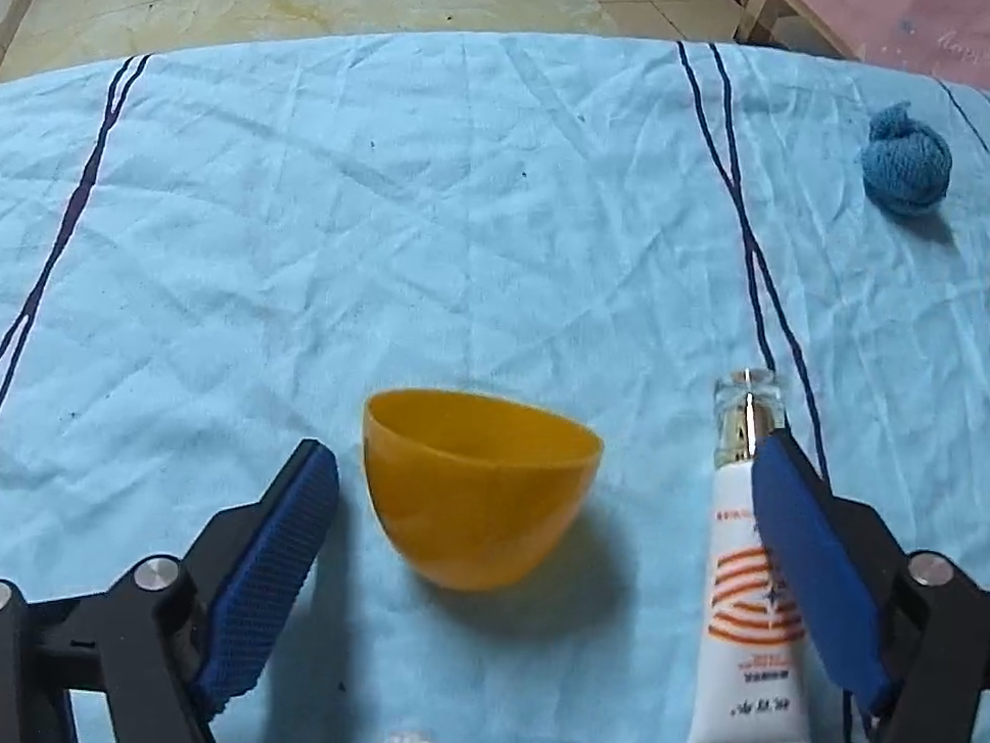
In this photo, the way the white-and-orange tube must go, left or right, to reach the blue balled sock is right.
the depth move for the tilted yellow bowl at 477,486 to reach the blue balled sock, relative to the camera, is farther
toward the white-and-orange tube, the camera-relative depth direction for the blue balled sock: closer
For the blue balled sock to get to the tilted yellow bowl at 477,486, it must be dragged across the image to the left.
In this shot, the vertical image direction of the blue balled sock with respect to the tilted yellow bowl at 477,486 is up.
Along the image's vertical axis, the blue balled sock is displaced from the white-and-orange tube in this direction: up.
